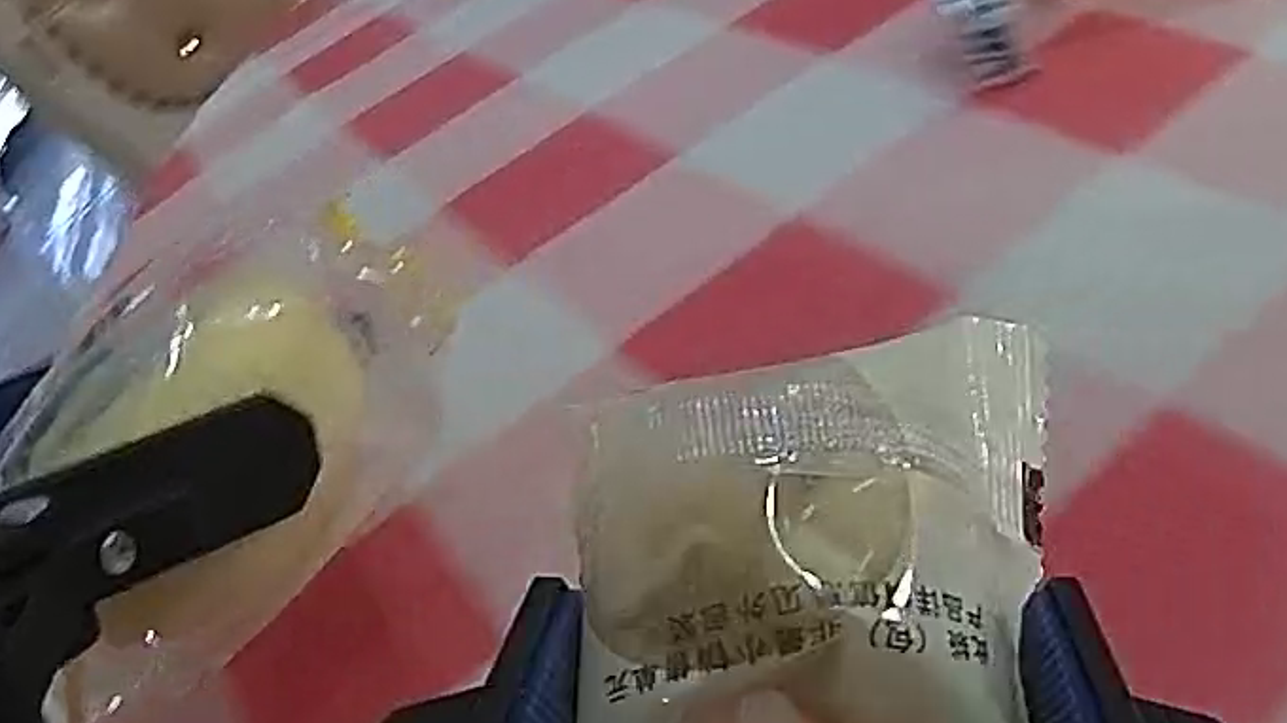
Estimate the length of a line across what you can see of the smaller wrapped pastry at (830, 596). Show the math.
Actual size ≈ 4.5 cm
Endpoints: (581, 595), (1028, 597)
Size in the image = √((1028 − 581)² + (597 − 595)²) = 447 px
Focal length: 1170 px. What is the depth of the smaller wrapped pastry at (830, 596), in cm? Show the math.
Depth = focal length × actual size ÷ size in the image = 1170 × 4.5 ÷ 447 = 11.8 cm
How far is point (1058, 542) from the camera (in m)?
0.191
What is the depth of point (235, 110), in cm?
49.2
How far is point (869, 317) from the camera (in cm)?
24.9
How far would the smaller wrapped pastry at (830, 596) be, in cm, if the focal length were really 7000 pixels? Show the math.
Depth = focal length × actual size ÷ size in the image = 7000 × 4.5 ÷ 447 = 70.5 cm
